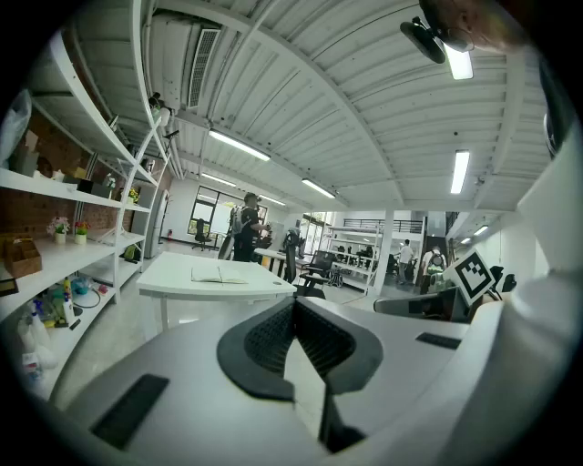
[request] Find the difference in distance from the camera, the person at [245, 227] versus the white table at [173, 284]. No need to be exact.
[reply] 1.5 m
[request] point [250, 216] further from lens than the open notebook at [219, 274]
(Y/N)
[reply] Y
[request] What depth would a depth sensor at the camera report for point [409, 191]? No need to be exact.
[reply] 2.9 m
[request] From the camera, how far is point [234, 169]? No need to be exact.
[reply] 4.0 m
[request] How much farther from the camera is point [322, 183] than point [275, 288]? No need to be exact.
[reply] 3.1 m
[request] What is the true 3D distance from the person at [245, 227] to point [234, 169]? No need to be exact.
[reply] 3.0 m
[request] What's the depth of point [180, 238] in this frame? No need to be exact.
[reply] 4.4 m
